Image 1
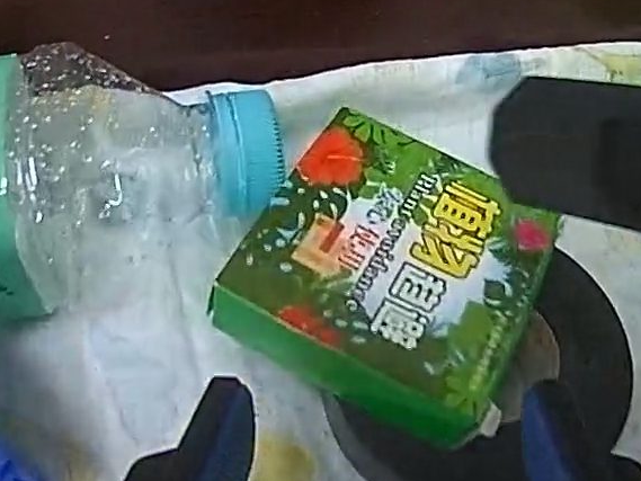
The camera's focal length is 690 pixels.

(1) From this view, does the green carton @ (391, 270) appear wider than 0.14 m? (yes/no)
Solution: no
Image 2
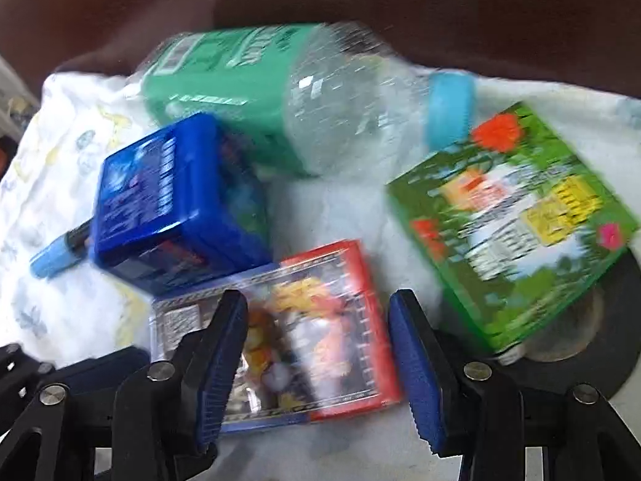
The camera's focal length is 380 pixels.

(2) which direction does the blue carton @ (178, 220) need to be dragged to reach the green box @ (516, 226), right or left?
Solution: right
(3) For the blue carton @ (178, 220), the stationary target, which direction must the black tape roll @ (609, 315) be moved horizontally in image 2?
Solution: left
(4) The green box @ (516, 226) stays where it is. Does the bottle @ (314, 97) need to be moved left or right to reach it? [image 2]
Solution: right
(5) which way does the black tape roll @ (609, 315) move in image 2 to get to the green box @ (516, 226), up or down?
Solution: up
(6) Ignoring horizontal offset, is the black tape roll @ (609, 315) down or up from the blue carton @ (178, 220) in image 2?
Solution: down
